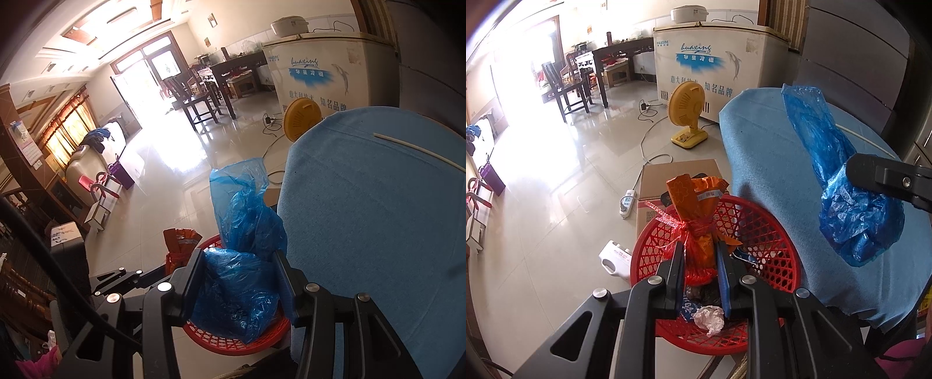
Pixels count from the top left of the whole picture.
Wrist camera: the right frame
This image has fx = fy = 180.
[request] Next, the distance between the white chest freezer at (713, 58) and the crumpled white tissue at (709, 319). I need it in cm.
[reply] 139.5 cm
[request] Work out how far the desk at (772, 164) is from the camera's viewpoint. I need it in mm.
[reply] 269 mm.
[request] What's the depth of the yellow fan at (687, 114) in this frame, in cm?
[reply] It's 112.6 cm away.
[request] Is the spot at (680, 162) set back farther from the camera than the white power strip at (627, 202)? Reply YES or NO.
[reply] NO.
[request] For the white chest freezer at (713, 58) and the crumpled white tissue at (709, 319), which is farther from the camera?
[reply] The white chest freezer is farther.
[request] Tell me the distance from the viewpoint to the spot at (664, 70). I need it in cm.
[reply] Roughly 131.2 cm from the viewpoint.
